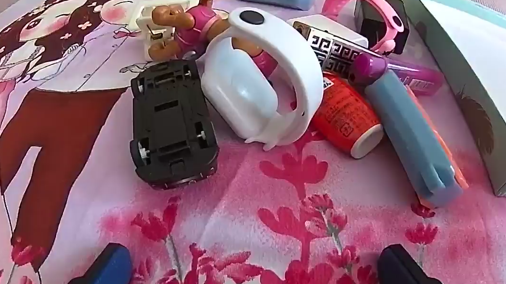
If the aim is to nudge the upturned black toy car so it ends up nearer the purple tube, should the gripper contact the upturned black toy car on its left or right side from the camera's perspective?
left
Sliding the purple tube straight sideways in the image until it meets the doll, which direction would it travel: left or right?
left
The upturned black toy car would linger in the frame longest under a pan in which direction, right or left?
left
